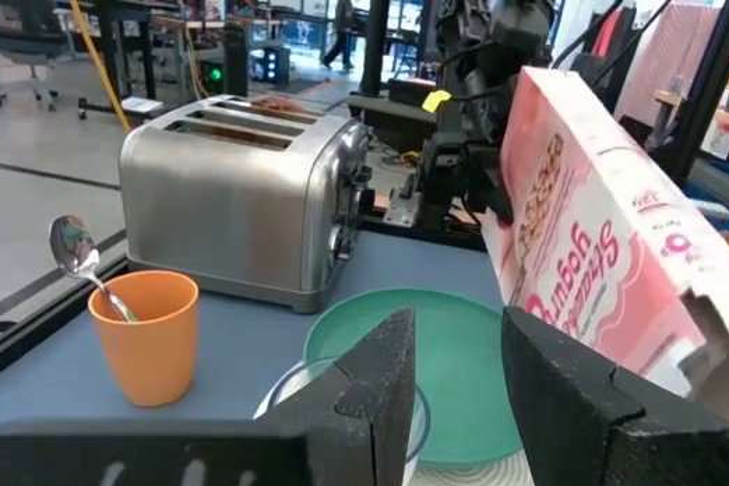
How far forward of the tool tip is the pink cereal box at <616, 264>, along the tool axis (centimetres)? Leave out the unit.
13.8
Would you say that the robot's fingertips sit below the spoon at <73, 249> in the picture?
yep
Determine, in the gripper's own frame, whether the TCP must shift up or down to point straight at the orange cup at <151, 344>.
down
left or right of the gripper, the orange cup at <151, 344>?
left
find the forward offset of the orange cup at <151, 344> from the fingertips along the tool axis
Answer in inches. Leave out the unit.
8.6
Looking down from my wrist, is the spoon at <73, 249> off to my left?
yep
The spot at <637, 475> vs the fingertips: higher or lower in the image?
lower
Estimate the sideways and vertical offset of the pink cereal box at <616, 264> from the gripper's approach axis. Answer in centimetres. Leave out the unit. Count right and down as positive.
[+10.0, +3.5]
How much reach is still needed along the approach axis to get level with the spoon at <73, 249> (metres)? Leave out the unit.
0.233
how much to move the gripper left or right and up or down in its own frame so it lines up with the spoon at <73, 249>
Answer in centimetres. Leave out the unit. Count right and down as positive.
[-28.0, +5.9]
